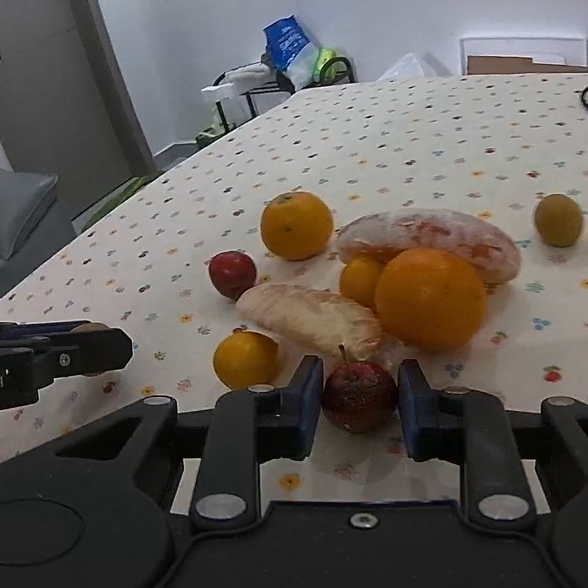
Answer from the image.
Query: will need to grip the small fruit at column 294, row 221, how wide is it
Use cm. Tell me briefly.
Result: Roughly 4.0 cm.
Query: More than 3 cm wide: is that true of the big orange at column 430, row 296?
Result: yes
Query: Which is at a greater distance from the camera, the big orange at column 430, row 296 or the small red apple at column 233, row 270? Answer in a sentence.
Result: It's the small red apple.
